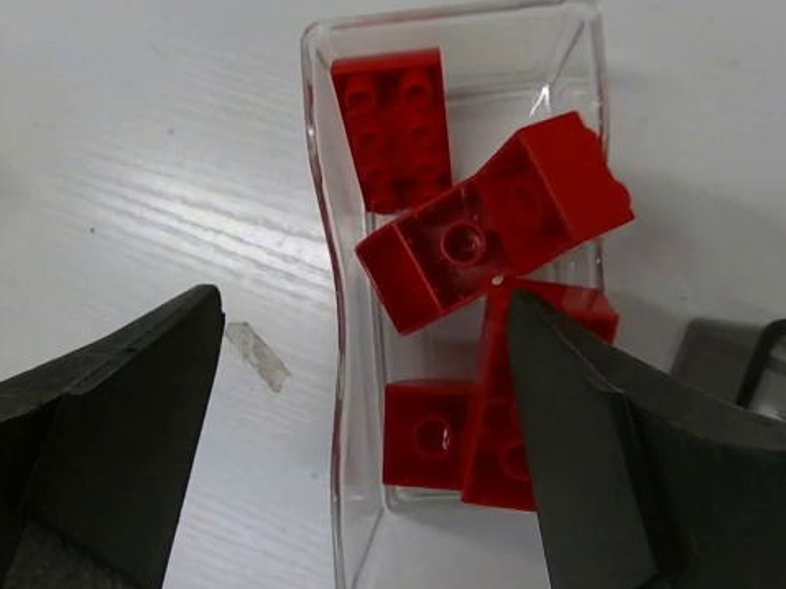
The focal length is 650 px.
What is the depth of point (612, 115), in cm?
22.7
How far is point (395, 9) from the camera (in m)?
0.239
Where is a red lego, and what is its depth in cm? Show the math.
Pixel: (392, 94)
Edge pixels: (347, 137), (446, 127)
Span in the image = √((446 − 347)² + (137 − 127)²) = 100 px
Physical span ≈ 3.0 cm
Depth = focal length × physical span / span in the image = 650 × 3.0 / 100 = 19.5 cm
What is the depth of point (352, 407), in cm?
23.2
